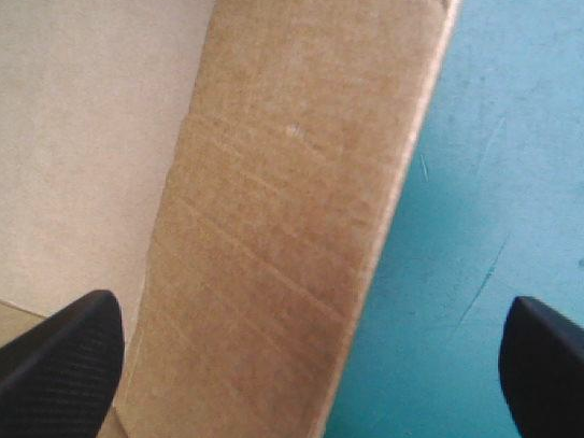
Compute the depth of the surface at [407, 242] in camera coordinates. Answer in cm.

22.8

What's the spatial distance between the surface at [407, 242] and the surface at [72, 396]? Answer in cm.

15.6

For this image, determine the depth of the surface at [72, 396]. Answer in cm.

10.3

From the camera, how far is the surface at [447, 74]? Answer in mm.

214

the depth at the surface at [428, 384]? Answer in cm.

23.7

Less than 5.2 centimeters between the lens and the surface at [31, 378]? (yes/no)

no

